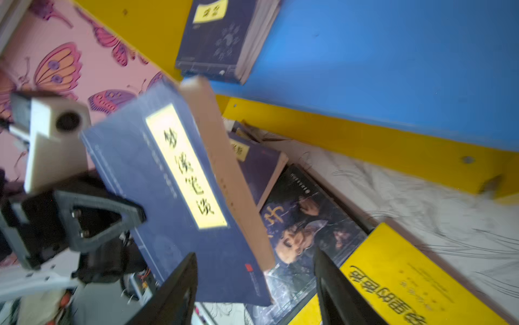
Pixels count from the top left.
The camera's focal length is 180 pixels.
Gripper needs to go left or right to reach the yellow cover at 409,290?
right
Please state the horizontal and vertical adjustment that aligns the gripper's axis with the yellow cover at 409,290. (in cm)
18.8 centimetres right; 14.4 centimetres down
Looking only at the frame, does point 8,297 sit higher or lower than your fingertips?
lower
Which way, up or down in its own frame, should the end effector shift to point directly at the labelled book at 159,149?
up
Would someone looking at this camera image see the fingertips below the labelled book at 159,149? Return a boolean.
true
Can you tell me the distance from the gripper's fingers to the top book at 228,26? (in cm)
30.1 centimetres
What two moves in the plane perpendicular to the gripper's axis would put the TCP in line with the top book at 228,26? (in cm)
3.7 centimetres left; 12.9 centimetres up
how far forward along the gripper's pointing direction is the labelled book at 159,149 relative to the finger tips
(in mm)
65 millimetres
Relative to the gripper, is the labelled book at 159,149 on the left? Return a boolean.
true
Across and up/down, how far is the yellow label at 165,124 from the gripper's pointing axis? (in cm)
6.1 centimetres left; 4.9 centimetres up
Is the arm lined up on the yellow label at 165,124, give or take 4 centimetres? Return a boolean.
false
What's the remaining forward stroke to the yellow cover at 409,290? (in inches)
2.6 inches
